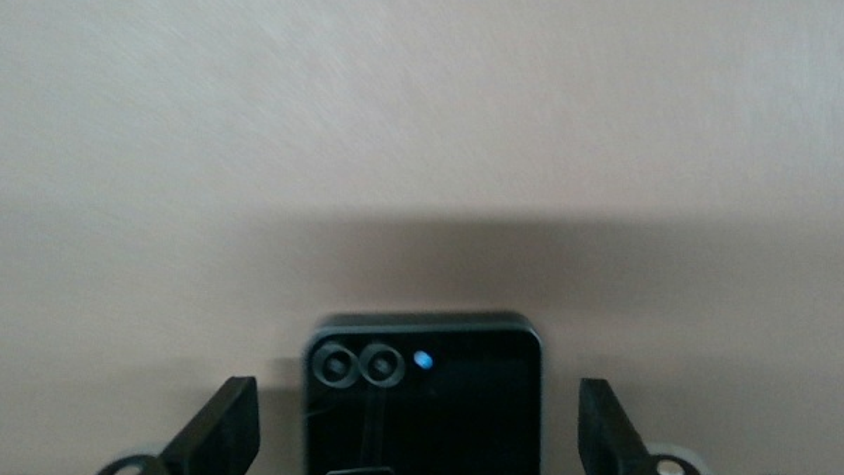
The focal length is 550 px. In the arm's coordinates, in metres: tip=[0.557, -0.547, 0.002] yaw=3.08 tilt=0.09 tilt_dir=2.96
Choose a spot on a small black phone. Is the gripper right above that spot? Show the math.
Small black phone: at (423, 404)
Where the gripper would land: (419, 390)
Offset right in the image ≈ 0.001 m
Offset up in the image ≈ -0.003 m
Image right, in the arm's axes = (cos(yaw), sin(yaw)) = (cos(3.08), sin(3.08)) = (-0.998, 0.062)
Image up, in the arm's axes = (-sin(yaw), cos(yaw)) = (-0.062, -0.998)
Move = offset right · image right + offset up · image up = 0.001 · (-0.998, 0.062) + (-0.003) · (-0.062, -0.998) = (-0.001, 0.003) m
New position = tip + move = (0.557, -0.547) + (-0.001, 0.003) = (0.556, -0.544) m
Distance to move = √((-0.001)² + 0.003²) = 0.003 m
Lined up (within 0.02 m)? 0.003 < 0.02, so yes
